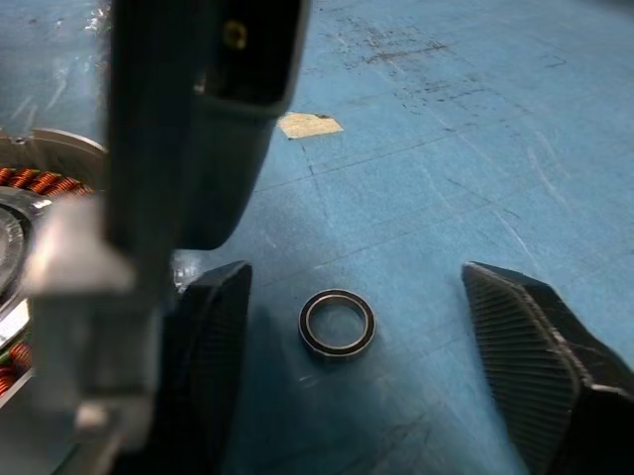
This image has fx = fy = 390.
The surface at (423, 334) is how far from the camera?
105 mm
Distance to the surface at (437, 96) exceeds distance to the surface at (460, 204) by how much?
56 mm
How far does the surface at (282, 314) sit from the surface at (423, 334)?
38 mm
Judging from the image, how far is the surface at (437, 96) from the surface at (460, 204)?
82 mm
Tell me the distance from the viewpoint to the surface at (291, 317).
108 mm
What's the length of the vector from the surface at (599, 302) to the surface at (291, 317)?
89 mm
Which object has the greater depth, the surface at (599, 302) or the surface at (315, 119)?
The surface at (315, 119)
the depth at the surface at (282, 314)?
108 mm
